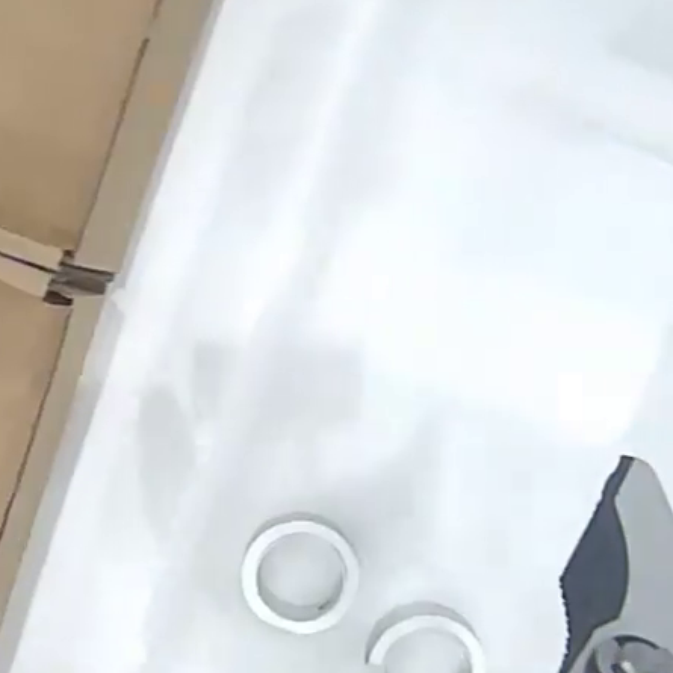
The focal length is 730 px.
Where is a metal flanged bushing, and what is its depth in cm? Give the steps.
Pixel: (298, 567)
Opposite edges: (243, 555), (355, 592)
Size in pixels = sqrt((355 - 243)^2 + (592 - 555)^2) = 118 px
Real size: about 4.9 cm
Depth = focal length * real size / size in pixels = 730 * 4.9 / 118 = 30.3 cm
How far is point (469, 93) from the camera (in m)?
0.279
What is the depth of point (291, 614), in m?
0.310
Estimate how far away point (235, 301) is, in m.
0.297
